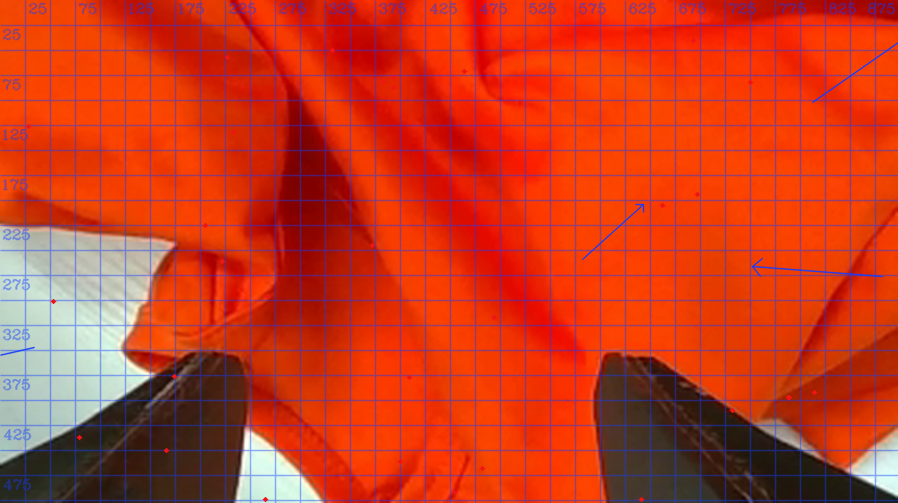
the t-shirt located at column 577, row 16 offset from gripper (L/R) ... 1.9 inches to the right
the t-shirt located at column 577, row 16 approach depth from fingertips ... 6.4 inches
